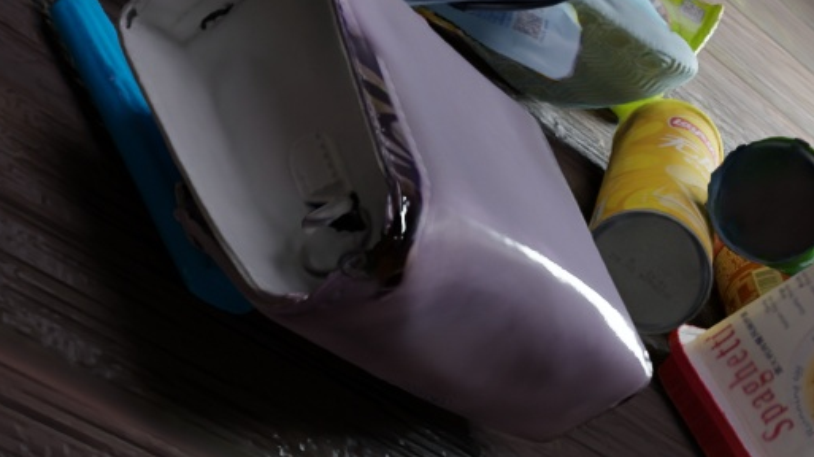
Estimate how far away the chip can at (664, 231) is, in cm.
84.6
